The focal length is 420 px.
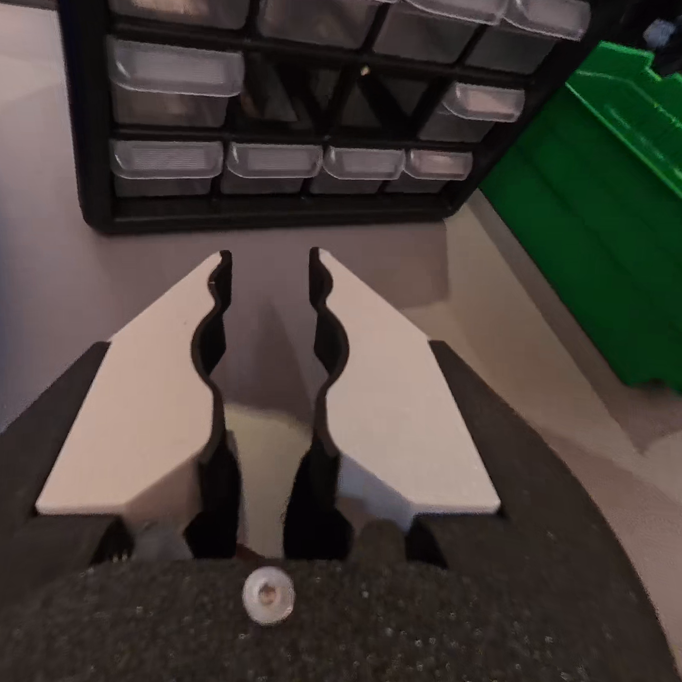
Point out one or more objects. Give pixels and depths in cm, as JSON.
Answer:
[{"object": "green bin", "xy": [646, 232], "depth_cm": 29.3}, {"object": "black cabinet", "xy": [75, 67], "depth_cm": 13.6}]

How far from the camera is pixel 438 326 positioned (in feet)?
0.950

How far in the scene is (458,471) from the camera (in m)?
0.074

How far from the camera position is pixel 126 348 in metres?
0.087

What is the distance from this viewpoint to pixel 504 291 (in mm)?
335

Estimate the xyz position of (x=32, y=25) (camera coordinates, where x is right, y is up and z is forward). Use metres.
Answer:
(-0.239, 0.247, 0.274)

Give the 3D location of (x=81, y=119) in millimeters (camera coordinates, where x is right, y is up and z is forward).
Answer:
(-107, 93, 153)

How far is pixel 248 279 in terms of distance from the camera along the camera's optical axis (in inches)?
9.66

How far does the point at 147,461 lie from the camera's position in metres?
0.067

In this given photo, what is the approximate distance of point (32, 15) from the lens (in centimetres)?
28.0

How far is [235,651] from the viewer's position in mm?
48

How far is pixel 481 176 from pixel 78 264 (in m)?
0.267
